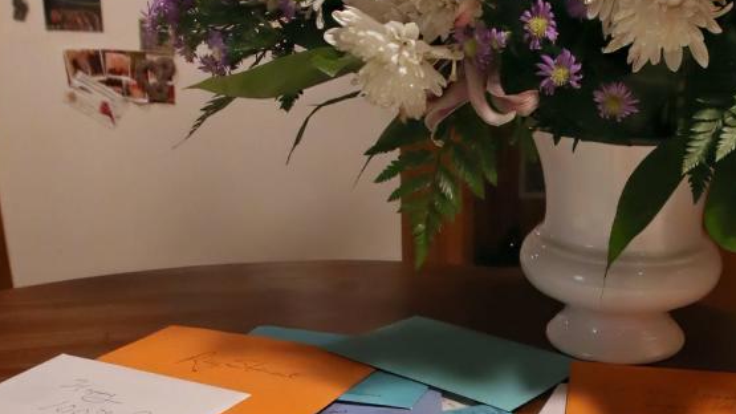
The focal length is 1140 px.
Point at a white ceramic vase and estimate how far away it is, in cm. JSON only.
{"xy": [634, 276], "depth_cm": 68.7}
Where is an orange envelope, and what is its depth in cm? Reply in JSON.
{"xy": [714, 412], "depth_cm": 66.9}
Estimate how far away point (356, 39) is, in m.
0.561
